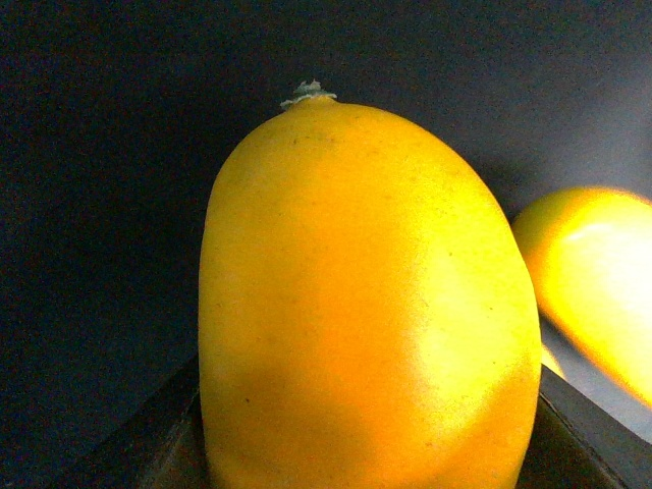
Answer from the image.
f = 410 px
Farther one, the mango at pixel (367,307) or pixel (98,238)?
pixel (98,238)

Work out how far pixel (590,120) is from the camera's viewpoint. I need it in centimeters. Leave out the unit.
17.8

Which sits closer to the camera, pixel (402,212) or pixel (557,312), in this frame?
pixel (402,212)

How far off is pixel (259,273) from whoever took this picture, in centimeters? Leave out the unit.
6.3

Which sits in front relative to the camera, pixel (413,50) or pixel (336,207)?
pixel (336,207)

